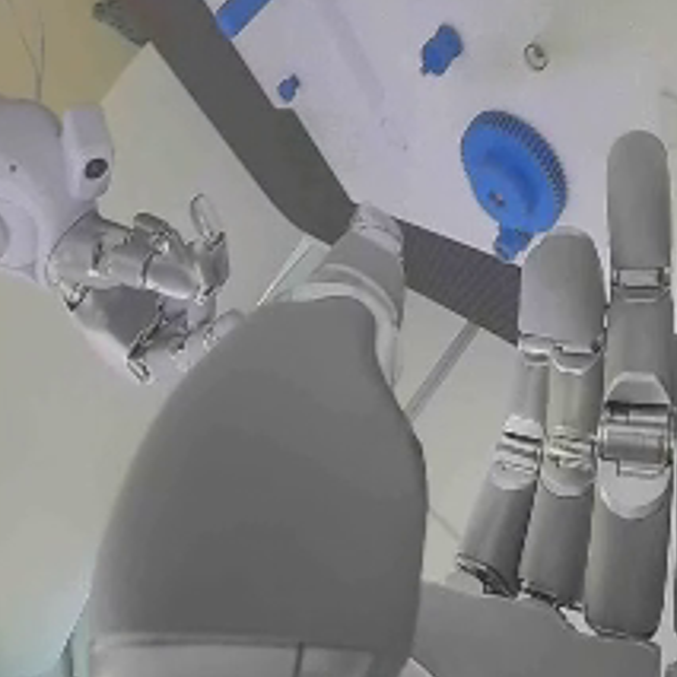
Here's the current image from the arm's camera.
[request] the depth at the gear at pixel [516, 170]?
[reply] Approximately 7.2 inches
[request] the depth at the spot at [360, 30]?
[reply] Approximately 8.5 inches
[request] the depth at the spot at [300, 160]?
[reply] Approximately 18.9 inches
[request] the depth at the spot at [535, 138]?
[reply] Approximately 6.8 inches
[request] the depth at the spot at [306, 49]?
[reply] Approximately 10.0 inches
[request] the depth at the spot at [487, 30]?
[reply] Approximately 6.0 inches
